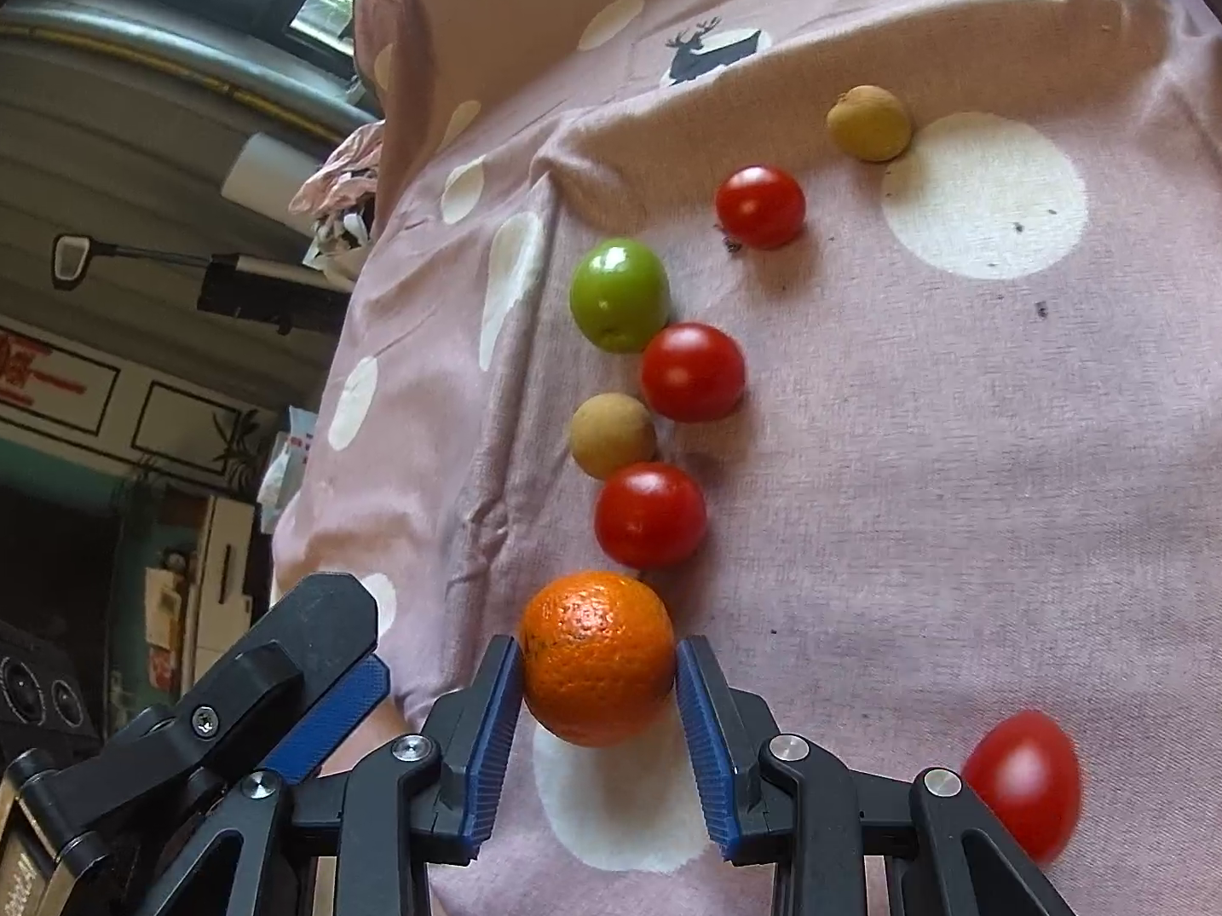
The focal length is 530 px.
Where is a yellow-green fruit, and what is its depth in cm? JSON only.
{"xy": [868, 123], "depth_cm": 11.0}
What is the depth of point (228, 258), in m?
0.91
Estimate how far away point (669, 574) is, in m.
0.14
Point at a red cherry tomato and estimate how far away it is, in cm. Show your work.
Position in the image: (650, 509)
Endpoints: (595, 515), (706, 515)
Size in pixels = 706 - 595 = 111 px
True size ≈ 2.8 cm
Distance from the camera = focal length * true size / size in pixels = 530 * 2.8 / 111 = 13.4 cm
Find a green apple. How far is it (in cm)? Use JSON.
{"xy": [617, 297], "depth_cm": 15.1}
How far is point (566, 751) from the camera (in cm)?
14.6
